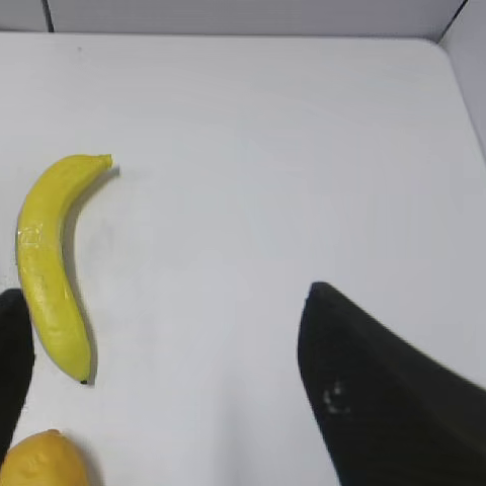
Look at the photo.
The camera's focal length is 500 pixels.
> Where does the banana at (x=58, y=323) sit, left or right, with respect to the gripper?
For the banana at (x=58, y=323), it's left.
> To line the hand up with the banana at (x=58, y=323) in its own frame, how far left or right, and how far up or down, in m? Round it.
Move 0.07m to the left and 0.12m down.
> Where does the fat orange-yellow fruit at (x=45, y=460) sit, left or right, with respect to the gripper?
For the fat orange-yellow fruit at (x=45, y=460), it's left.
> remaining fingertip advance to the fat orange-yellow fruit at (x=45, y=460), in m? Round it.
0.10m ahead.
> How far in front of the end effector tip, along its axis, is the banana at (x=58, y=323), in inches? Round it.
It's 7in.
